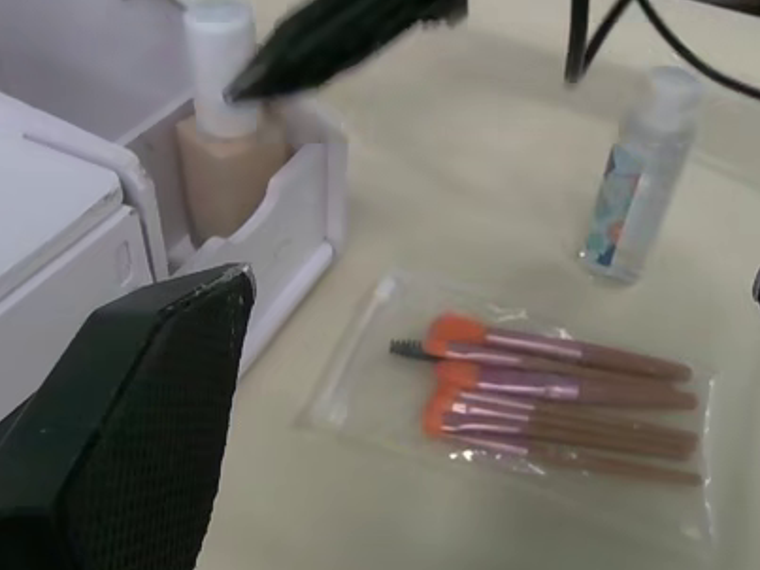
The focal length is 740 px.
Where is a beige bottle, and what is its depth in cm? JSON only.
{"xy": [231, 148], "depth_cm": 27.3}
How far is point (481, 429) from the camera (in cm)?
28.5
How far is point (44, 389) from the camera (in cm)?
6.5
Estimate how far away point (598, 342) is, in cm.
32.8
